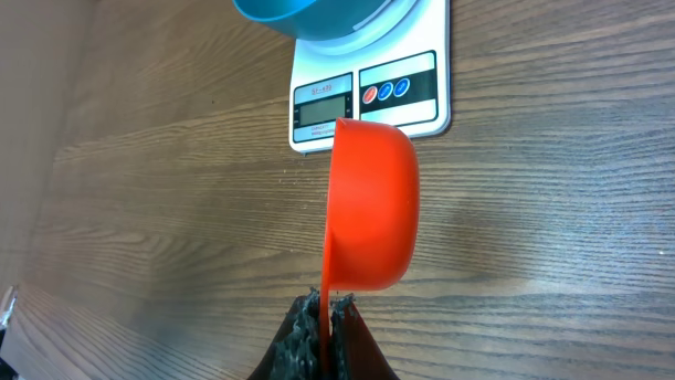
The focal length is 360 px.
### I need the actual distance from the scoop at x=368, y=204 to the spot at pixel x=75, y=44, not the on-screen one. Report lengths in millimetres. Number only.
982

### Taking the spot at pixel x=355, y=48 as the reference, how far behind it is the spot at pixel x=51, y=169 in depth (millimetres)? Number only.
462

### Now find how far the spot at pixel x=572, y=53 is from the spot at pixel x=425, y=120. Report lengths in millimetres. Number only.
103

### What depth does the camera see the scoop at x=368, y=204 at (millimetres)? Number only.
94

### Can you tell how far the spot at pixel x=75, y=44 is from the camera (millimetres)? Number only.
795

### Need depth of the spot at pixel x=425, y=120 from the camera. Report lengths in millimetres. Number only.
269

